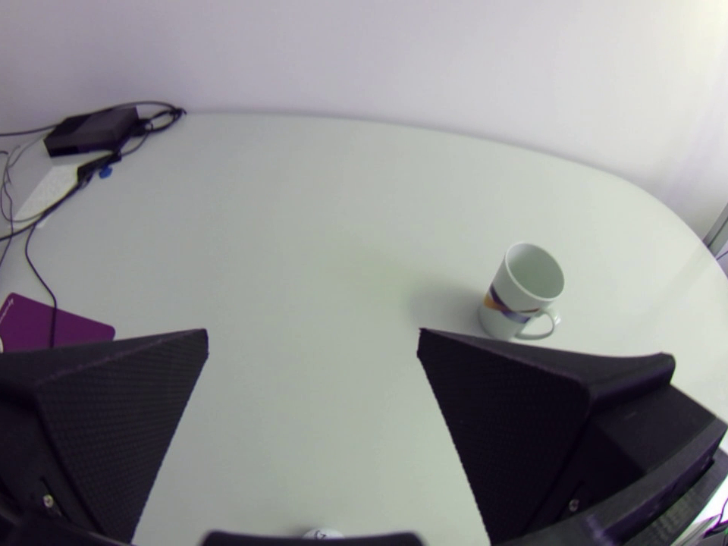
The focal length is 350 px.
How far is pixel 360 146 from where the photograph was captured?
629 millimetres

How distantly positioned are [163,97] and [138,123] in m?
0.088

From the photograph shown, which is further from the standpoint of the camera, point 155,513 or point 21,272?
point 21,272

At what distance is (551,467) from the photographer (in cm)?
5.2

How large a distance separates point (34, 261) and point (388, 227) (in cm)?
58.4

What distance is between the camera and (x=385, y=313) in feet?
1.347

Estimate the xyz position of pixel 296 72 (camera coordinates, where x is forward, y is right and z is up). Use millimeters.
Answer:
(610, -128, 410)

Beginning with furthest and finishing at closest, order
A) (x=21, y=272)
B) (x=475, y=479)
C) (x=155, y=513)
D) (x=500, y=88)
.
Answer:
(x=500, y=88)
(x=21, y=272)
(x=155, y=513)
(x=475, y=479)

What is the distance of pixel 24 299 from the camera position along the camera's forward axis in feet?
1.064

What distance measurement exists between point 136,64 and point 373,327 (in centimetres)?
75.9

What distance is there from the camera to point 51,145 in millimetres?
521

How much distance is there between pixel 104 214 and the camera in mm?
451

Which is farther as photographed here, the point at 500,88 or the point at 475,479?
the point at 500,88

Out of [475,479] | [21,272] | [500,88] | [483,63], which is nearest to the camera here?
[475,479]

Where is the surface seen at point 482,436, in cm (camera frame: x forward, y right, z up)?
(7.6, 3.1, -4.1)

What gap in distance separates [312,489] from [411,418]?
0.122 m

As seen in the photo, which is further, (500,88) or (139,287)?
(500,88)

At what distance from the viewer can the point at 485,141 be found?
2.336 ft

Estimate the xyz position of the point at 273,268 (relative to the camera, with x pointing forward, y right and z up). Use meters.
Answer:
(0.430, -0.115, 0.005)

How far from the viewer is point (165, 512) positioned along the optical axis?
0.755 feet

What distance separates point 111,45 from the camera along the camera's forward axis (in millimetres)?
496

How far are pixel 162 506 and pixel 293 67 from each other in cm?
74.8

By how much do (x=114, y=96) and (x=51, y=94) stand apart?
25.2cm
